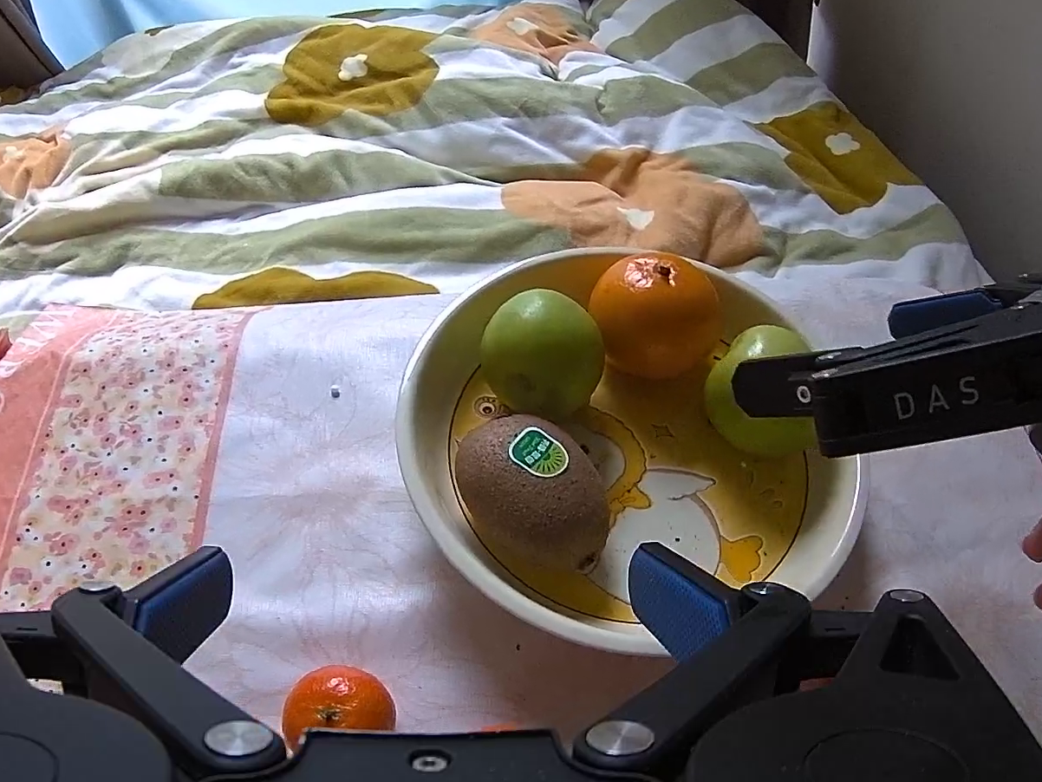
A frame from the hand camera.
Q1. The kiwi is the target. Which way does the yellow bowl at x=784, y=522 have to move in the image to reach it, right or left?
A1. left

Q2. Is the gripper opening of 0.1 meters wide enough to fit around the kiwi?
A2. yes

